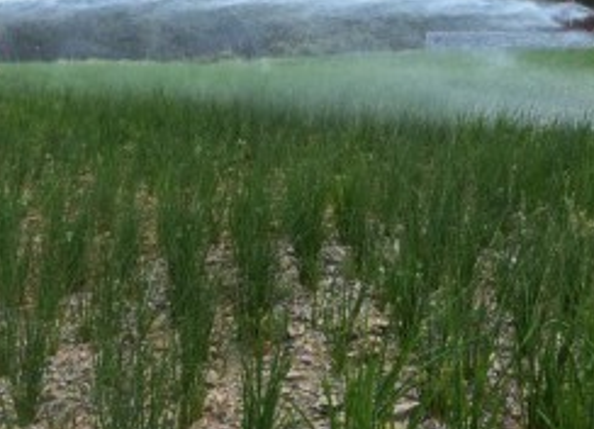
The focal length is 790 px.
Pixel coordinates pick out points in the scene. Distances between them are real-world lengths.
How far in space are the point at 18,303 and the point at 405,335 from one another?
1.68 m

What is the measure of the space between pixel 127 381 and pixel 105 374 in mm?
143

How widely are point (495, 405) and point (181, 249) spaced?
5.38 ft

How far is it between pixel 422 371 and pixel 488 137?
450 cm

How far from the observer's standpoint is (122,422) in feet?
7.60

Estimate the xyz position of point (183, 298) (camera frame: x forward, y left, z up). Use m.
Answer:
(3.17, 0.46, -0.33)

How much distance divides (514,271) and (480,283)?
1.58 ft

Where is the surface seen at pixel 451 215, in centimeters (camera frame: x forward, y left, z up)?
(402, -74, 1)

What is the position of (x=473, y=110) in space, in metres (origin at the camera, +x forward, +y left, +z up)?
(9.47, -2.03, 1.24)

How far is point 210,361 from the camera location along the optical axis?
3194mm

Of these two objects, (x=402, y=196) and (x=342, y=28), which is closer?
(x=402, y=196)

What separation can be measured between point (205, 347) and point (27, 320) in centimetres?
66

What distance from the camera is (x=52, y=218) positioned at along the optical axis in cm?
394

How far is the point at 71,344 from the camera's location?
3374 millimetres

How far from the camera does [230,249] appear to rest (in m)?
4.37

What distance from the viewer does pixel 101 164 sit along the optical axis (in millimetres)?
5515

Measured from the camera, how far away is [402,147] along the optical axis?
6224 millimetres

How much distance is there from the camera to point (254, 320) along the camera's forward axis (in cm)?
328

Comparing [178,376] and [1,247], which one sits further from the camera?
[1,247]

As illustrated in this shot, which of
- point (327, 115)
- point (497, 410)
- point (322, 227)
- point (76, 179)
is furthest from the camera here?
point (327, 115)

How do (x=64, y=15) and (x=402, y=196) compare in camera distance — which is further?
(x=64, y=15)

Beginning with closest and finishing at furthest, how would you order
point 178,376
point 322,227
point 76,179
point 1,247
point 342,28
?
point 178,376, point 1,247, point 322,227, point 76,179, point 342,28

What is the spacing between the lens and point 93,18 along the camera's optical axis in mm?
45191
